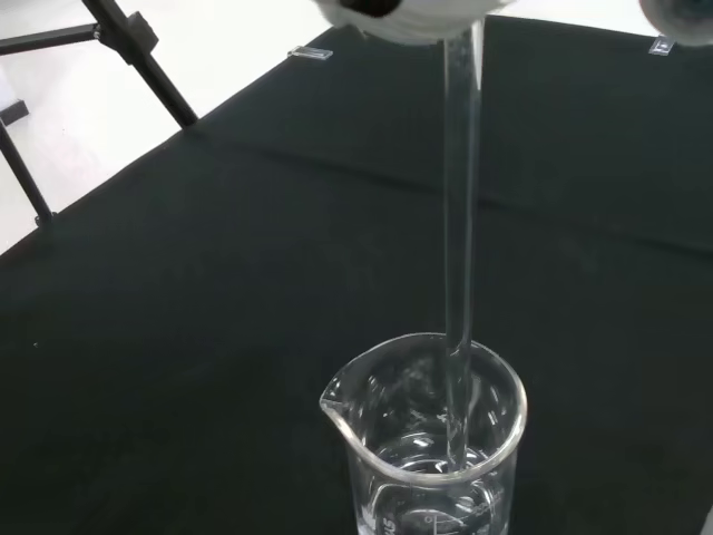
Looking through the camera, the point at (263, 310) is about 42.8 centimeters away.
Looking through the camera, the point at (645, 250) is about 44.2 centimeters away.
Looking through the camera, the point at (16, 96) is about 237.4 centimeters away.
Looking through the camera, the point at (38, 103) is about 235.7 centimeters away.
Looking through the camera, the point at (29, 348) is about 41.9 centimeters away.
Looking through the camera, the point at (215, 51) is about 239.9 centimeters away.
